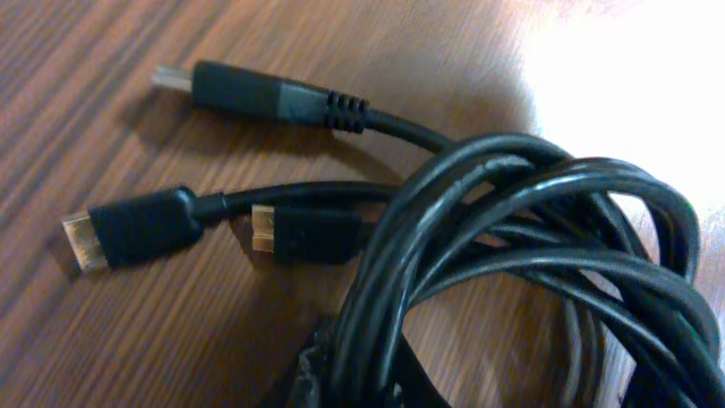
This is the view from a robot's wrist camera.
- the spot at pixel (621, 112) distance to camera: 14 centimetres
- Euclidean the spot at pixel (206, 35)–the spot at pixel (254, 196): 5 centimetres
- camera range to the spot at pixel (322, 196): 10 centimetres
